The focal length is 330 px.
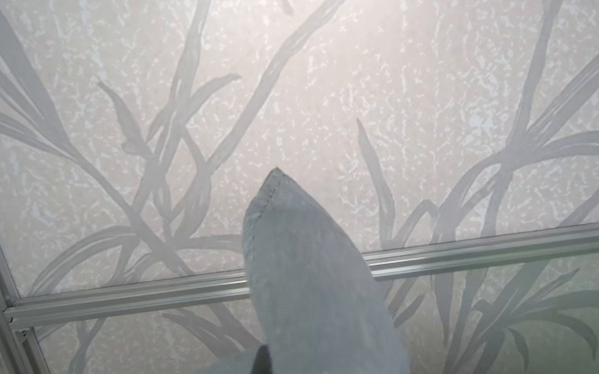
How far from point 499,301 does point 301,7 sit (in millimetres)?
546

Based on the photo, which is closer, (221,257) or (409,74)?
(409,74)

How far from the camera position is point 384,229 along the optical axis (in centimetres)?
52.8

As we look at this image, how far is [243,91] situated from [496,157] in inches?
15.03

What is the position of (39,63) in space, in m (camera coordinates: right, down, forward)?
(-0.339, -0.150, 0.414)

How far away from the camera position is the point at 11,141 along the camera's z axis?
0.440m

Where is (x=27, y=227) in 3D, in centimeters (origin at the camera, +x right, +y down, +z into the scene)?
(-40.2, 5.5, 47.7)

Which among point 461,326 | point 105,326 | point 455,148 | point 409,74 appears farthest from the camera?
point 461,326

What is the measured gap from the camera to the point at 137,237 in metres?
0.497

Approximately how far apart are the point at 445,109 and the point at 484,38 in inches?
3.83

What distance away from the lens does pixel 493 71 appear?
18.32 inches

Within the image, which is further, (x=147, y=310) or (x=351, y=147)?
(x=147, y=310)

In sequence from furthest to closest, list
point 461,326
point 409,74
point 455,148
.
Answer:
point 461,326 → point 455,148 → point 409,74

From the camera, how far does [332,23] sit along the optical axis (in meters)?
0.430

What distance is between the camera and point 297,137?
18.62 inches

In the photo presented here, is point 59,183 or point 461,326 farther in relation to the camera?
point 461,326

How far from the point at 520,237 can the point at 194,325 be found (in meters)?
0.534

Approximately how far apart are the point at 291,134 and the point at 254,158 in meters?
0.062

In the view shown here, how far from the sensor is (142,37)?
0.416 metres

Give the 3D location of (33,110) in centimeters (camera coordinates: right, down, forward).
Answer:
(-36.0, -9.6, 43.1)

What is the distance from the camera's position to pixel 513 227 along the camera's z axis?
0.543 m

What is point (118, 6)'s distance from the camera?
1.319ft

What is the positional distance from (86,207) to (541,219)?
0.698 m
